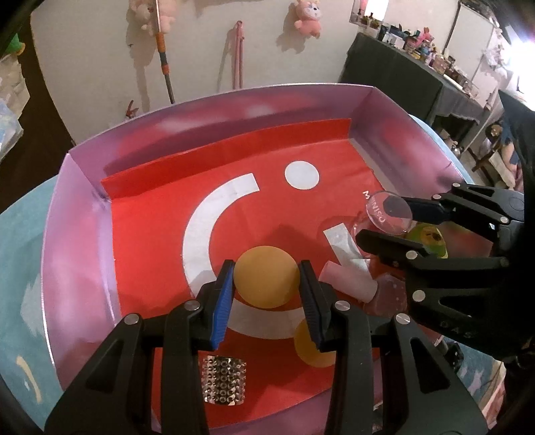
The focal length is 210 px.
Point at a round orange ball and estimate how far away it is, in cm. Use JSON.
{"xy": [265, 276], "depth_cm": 11.0}
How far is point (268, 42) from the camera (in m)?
0.822
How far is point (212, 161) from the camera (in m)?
0.171
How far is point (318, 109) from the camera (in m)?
0.183
